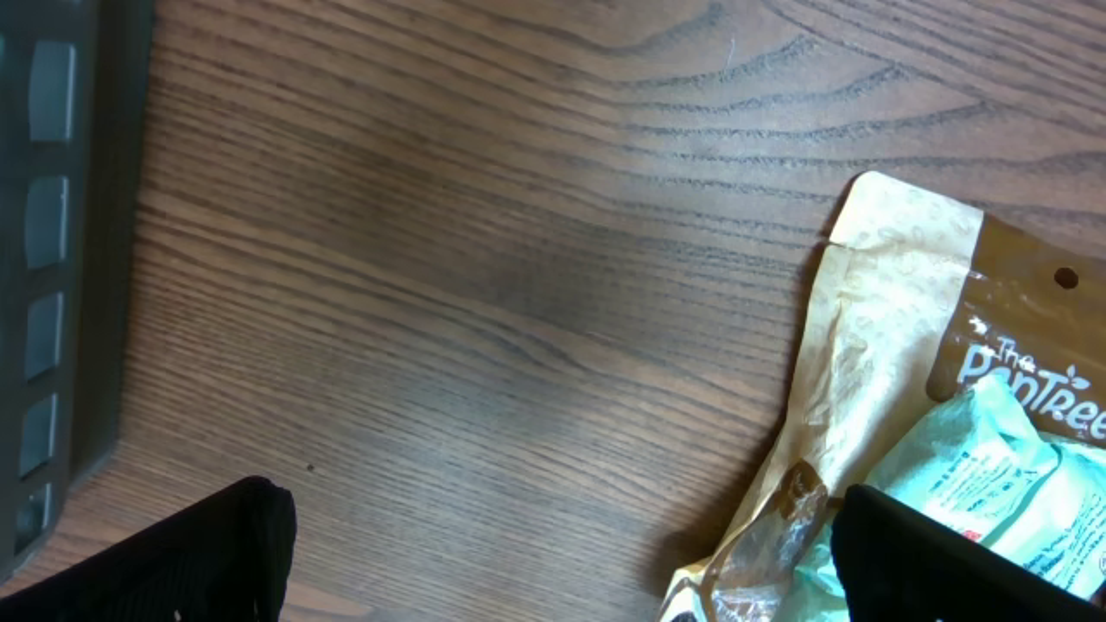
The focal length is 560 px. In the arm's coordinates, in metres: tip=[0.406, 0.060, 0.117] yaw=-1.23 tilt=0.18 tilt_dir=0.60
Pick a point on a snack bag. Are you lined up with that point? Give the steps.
Snack bag: at (951, 301)
Where the gripper would land: (567, 311)
Error right in the image ≈ 0.131 m
Error up in the image ≈ 0.012 m
Image right, in the arm's axes = (cos(yaw), sin(yaw)) = (cos(-1.23), sin(-1.23)) = (0.334, -0.942)
Image up, in the arm's axes = (-sin(yaw), cos(yaw)) = (0.942, 0.334)
Move = error right · image right + error up · image up = 0.131 · (0.334, -0.942) + 0.012 · (0.942, 0.334) = (0.055, -0.119) m
Target = tip + move = (0.406, 0.060) + (0.055, -0.119) = (0.461, -0.059) m
Length of the move = √(0.055² + (-0.119)²) = 0.131 m
Lined up (within 0.02 m)? 0.131 ≥ 0.02, so no
